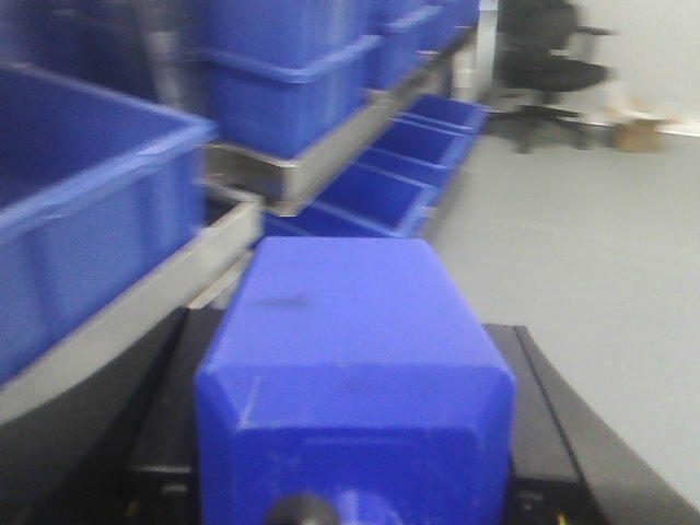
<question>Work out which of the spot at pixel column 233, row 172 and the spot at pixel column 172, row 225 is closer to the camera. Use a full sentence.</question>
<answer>Depth-wise, of the spot at pixel column 233, row 172 and the spot at pixel column 172, row 225, the nearer is the spot at pixel column 172, row 225.</answer>
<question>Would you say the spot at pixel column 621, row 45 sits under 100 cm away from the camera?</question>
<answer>no</answer>
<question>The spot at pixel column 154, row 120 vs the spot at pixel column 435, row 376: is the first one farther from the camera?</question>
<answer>yes</answer>
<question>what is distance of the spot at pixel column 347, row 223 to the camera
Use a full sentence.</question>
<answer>Relative to the camera, the spot at pixel column 347, row 223 sits at a depth of 149.0 cm.</answer>
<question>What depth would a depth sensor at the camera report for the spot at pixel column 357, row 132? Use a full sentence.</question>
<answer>The distance from the camera to the spot at pixel column 357, row 132 is 115.6 cm.</answer>
